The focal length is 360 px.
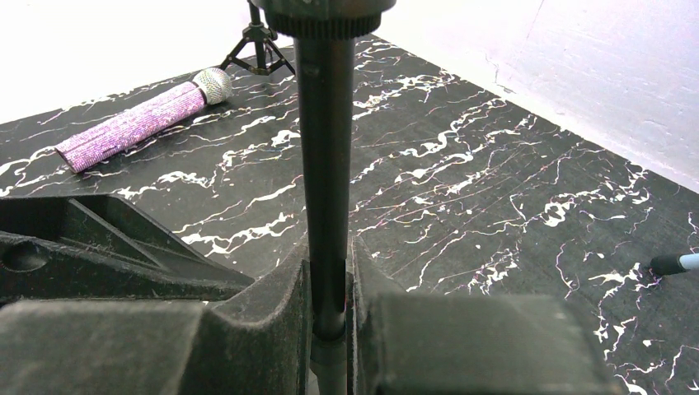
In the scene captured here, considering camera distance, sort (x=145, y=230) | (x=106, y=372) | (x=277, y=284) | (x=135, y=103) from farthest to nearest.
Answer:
1. (x=135, y=103)
2. (x=145, y=230)
3. (x=277, y=284)
4. (x=106, y=372)

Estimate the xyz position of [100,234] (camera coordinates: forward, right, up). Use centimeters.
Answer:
(13.5, -9.5, -1.3)

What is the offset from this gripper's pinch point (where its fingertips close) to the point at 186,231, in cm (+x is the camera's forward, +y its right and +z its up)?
(21.6, -16.0, -1.4)

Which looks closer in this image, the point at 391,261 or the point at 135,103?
the point at 391,261

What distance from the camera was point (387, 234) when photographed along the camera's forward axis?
1.219 ft

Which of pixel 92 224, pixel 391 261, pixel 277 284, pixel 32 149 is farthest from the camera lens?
pixel 32 149

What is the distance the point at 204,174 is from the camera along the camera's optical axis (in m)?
0.426

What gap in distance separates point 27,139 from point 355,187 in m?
0.437

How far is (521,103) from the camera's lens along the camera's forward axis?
572mm

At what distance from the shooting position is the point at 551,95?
1.780 ft

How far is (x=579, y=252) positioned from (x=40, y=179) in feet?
1.980

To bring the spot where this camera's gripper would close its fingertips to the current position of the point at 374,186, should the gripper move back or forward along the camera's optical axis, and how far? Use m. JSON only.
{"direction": "forward", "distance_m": 0.273}

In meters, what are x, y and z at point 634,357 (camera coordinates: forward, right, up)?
(0.289, 0.232, -0.128)

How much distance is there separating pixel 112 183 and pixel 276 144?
0.646ft

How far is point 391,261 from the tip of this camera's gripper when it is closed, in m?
0.209

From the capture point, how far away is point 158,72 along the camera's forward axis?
1.933ft

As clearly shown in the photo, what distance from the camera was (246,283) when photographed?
147 mm

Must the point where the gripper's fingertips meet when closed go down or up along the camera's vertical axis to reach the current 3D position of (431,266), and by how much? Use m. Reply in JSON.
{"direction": "down", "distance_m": 0.045}

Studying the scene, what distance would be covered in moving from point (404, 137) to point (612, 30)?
29.7 centimetres

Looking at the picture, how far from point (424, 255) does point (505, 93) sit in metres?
0.379

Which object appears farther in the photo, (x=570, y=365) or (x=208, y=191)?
(x=208, y=191)

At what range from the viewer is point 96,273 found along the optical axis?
0.360 feet

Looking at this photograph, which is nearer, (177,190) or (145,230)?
(145,230)

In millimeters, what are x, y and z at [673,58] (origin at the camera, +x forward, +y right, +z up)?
(421, 384, 170)

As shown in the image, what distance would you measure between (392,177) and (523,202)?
0.153 meters

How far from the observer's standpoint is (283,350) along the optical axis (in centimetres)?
6.5

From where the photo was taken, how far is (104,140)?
0.424m
